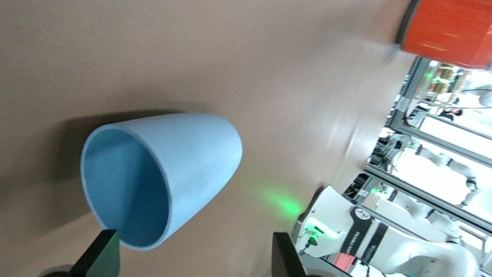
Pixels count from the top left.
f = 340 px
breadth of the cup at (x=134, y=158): 7.3 centimetres
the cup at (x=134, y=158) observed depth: 22.7 centimetres
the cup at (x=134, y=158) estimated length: 10.3 centimetres
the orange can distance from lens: 74.7 centimetres
